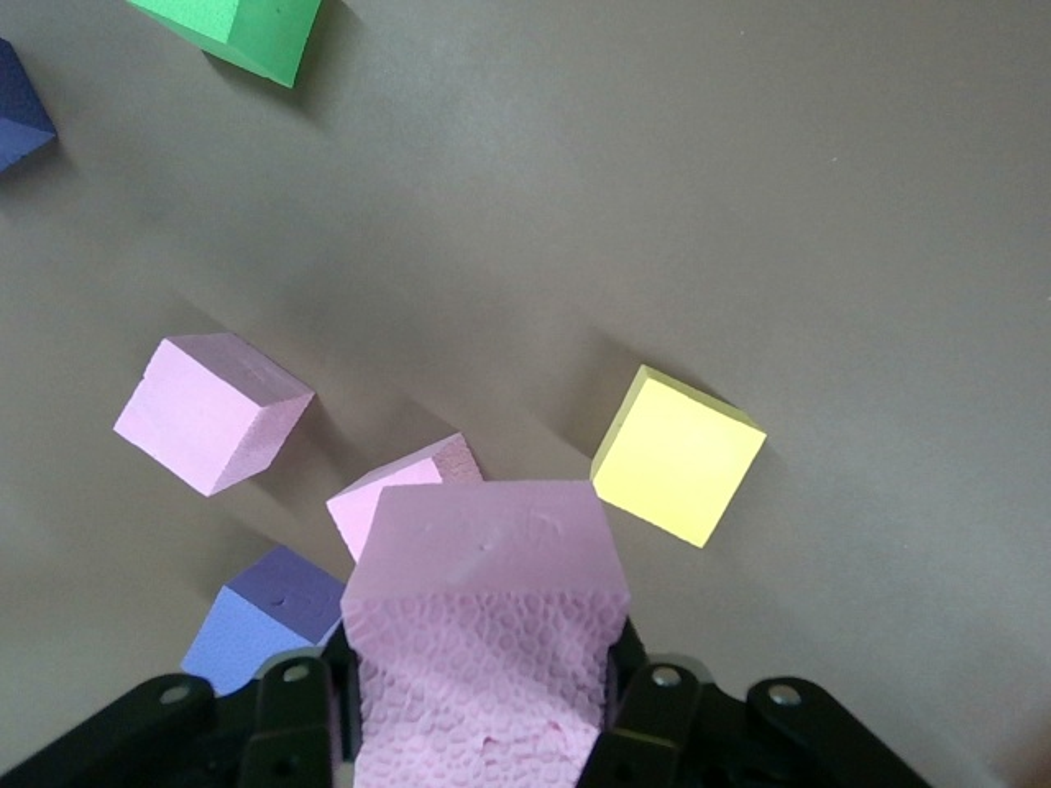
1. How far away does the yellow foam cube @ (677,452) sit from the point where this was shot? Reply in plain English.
Relative to the camera, the yellow foam cube @ (677,452) sits at a depth of 11.6 inches.
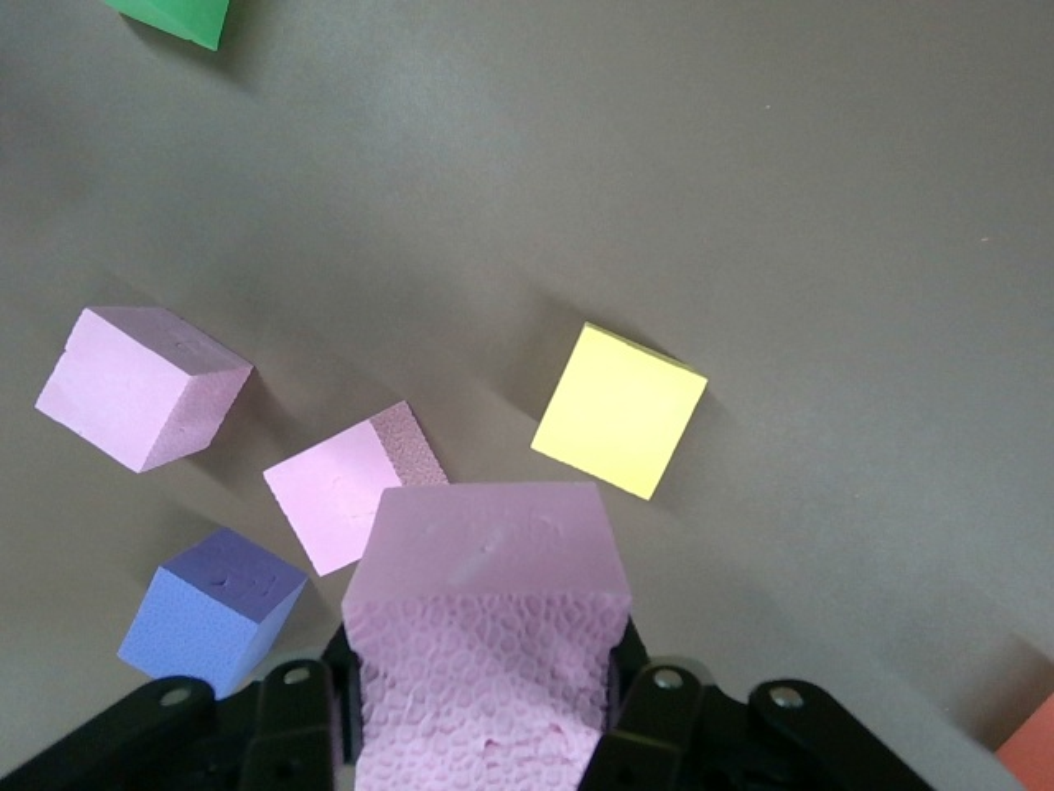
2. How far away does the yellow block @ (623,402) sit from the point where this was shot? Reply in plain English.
Relative to the camera, the yellow block @ (623,402) sits at a depth of 11.4 inches.
